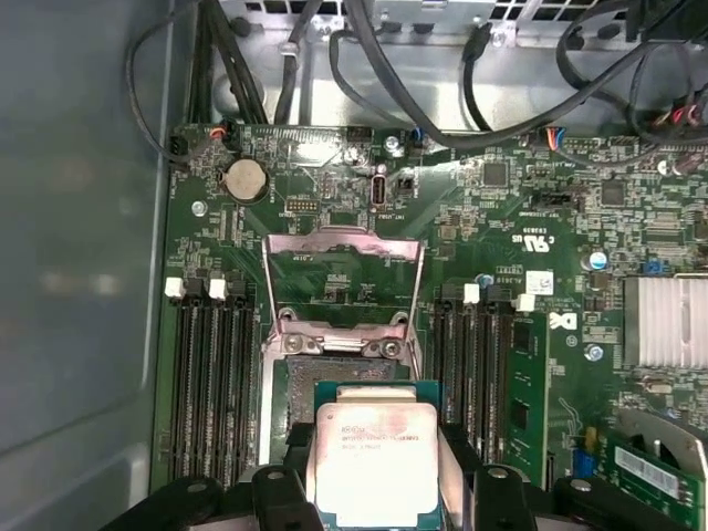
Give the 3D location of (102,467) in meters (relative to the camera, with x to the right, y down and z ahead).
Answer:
(-0.101, 0.080, 0.176)

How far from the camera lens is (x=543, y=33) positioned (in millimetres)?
235

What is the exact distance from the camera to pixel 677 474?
14.6cm

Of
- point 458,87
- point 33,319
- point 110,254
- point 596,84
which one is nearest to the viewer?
point 33,319

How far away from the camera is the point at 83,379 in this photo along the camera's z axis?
0.161 metres

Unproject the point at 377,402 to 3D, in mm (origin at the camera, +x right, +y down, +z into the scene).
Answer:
(9, 47, 158)

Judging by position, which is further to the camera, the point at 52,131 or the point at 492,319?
the point at 492,319

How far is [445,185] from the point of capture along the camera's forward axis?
0.217 metres

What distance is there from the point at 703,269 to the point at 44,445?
0.936ft

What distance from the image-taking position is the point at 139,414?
0.664ft

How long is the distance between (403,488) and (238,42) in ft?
0.770

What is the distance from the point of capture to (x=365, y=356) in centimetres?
20.7

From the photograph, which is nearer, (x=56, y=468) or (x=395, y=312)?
(x=56, y=468)

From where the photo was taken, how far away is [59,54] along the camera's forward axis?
13.9 centimetres

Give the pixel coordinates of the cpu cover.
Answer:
(346,245)

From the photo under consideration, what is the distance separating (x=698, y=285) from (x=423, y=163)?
0.464 ft

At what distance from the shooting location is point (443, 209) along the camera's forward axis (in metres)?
0.216

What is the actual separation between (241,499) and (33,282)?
0.305 ft
